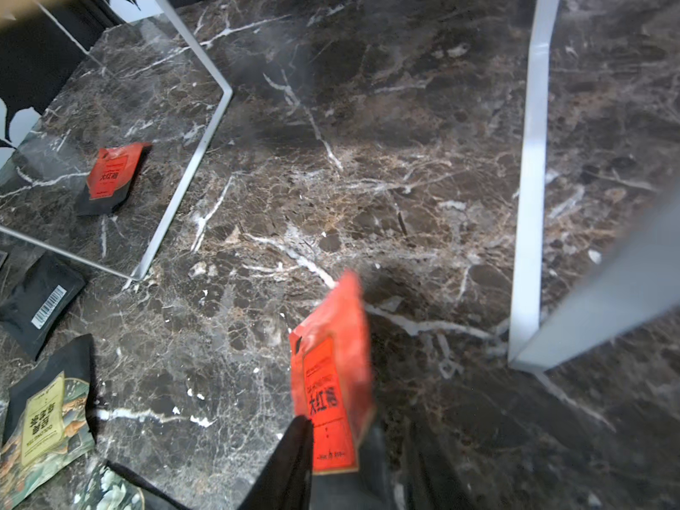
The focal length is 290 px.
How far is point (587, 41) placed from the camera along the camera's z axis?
183mm

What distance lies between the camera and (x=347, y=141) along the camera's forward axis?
0.23 metres

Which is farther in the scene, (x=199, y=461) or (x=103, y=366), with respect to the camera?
(x=103, y=366)

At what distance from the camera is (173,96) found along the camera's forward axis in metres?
0.36

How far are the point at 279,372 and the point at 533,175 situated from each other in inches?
7.19

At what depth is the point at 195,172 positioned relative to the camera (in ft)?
0.92

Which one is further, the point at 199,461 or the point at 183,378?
the point at 183,378

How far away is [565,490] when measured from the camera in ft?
0.35

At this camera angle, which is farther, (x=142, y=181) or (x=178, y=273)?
(x=142, y=181)

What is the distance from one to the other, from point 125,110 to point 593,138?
50.1 centimetres

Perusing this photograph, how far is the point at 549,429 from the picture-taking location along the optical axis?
0.379 ft

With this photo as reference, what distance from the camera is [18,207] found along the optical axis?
1.287 feet

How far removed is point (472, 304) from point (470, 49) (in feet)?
0.61

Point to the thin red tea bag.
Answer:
(333, 375)

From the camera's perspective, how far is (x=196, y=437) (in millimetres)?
174

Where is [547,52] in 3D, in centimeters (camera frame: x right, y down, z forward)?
(13.9, -12.7, 18.8)

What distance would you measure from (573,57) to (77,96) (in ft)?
2.12

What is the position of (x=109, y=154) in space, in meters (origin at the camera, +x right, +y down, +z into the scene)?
(-0.264, -0.107, 0.345)
